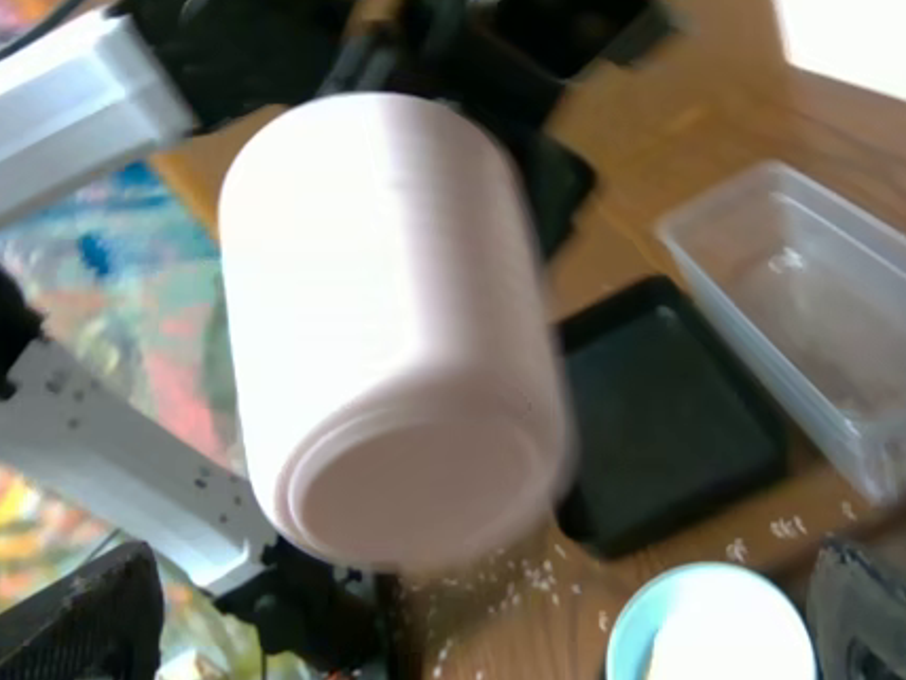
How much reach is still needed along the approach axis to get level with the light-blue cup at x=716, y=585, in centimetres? 26.0 cm along the approach axis.
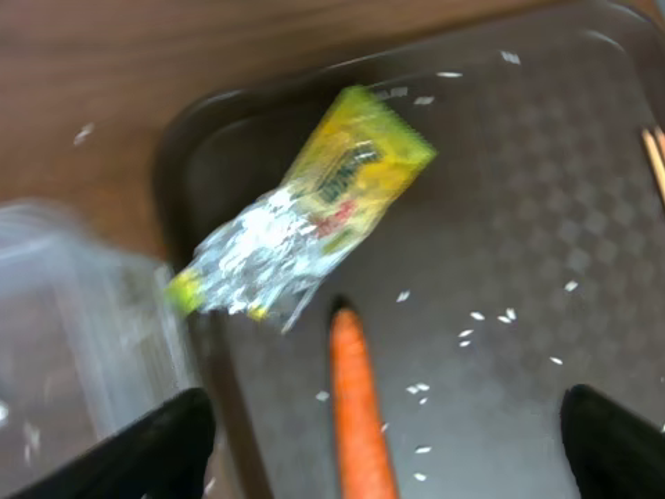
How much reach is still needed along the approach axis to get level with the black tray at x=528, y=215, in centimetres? 16.7 cm along the approach axis.
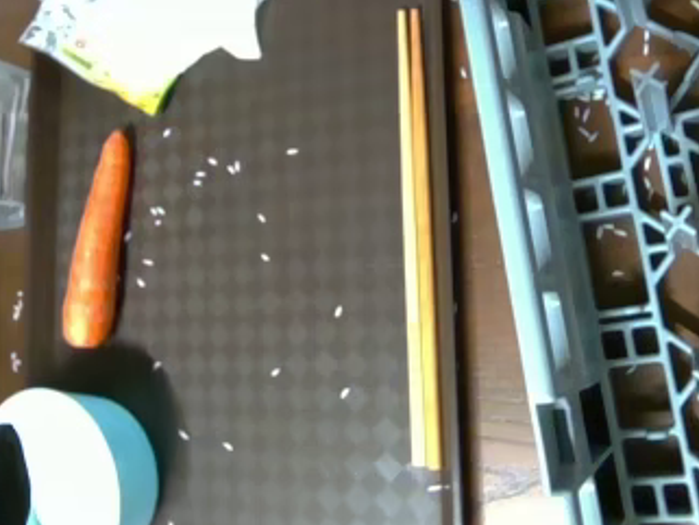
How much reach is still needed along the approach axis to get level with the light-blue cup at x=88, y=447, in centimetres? 24.4 cm along the approach axis.
